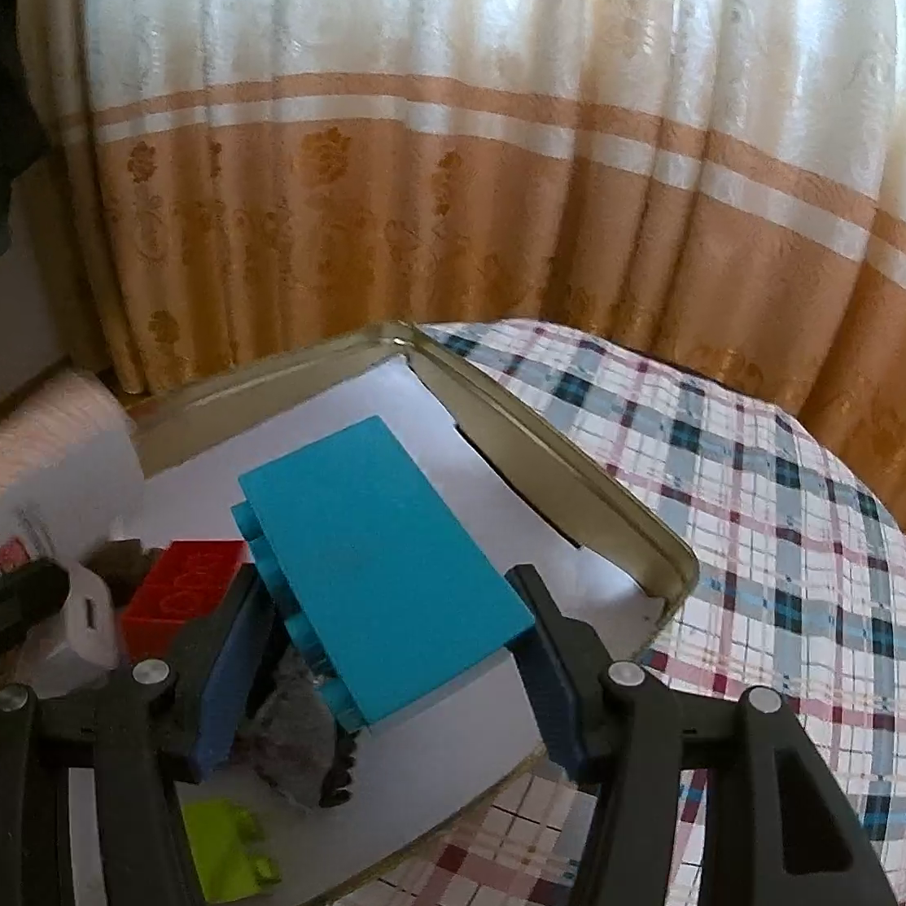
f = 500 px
Does the blue block fit in 8 centimetres of space side to side? True or false?
true
